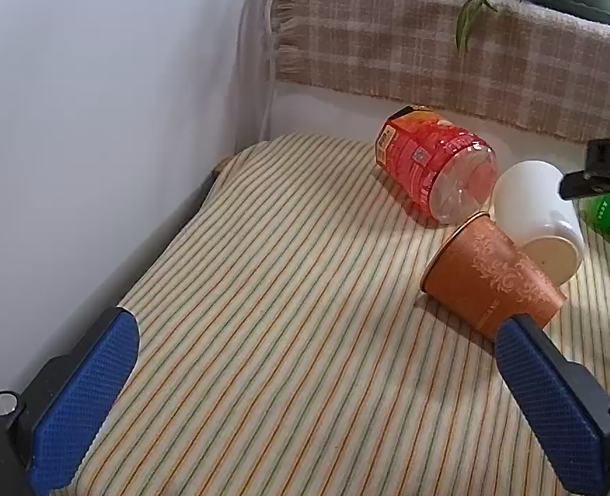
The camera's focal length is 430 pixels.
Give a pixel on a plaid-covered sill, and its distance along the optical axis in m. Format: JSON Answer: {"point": [487, 57], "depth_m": 0.390}
